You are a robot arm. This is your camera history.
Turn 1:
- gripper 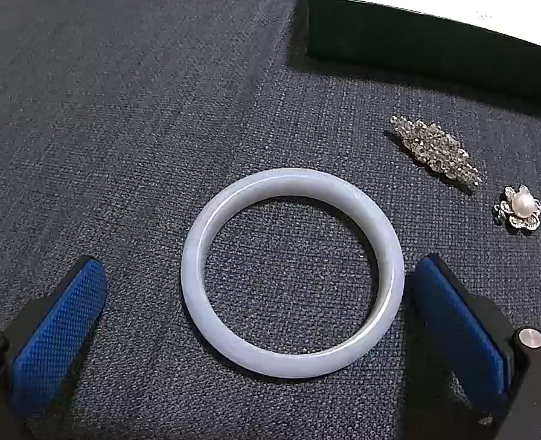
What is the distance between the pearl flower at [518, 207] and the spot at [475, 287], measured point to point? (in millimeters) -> 38 millimetres.
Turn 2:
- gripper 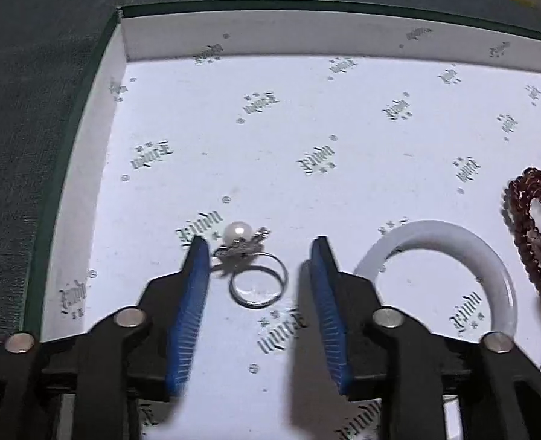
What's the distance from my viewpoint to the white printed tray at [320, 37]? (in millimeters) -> 189 millimetres.
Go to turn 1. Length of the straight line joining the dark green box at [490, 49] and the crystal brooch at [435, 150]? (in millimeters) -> 61 millimetres.
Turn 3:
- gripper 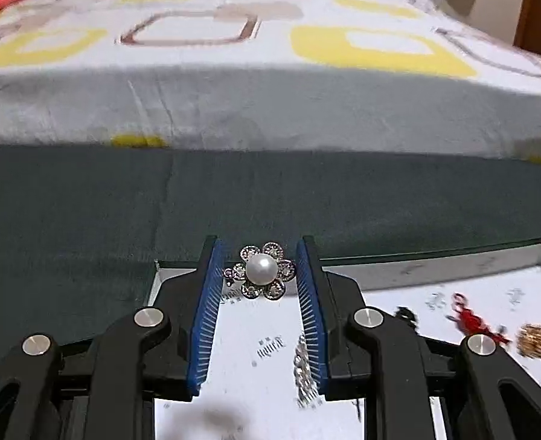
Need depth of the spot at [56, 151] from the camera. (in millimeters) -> 405 millimetres.
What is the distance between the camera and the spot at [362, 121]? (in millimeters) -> 422 millimetres.
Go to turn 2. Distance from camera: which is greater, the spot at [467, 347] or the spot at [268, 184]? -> The spot at [268, 184].
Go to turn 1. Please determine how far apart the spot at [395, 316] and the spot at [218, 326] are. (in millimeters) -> 54 millimetres.
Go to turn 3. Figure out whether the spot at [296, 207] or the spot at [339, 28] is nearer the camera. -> The spot at [296, 207].
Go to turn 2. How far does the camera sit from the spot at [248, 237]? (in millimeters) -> 132 millimetres.
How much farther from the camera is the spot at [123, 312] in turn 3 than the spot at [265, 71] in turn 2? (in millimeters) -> 53 millimetres.
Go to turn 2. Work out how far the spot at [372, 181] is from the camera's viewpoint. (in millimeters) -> 155 millimetres.
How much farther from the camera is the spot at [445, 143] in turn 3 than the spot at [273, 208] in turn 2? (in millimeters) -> 285 millimetres.
